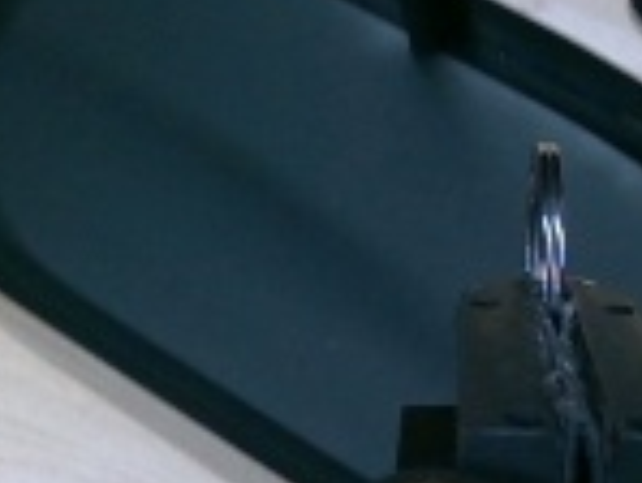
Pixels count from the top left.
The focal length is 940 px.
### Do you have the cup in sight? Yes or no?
no

### Please report the distance between the lens and pixel (562, 53).
29.4 centimetres

### Distance from the tray at pixel (92, 135) to pixel (549, 6)?
16.2 centimetres

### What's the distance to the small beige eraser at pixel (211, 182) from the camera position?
not found

